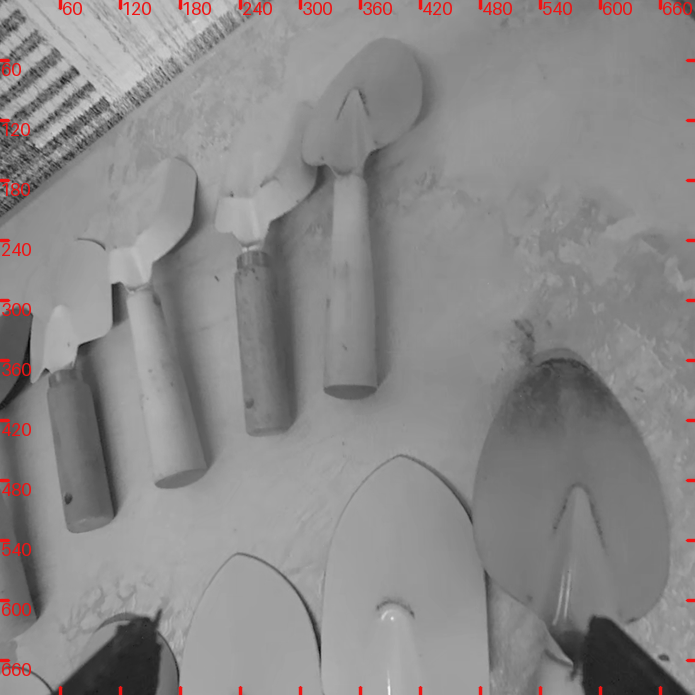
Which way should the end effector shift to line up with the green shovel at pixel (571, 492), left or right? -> right
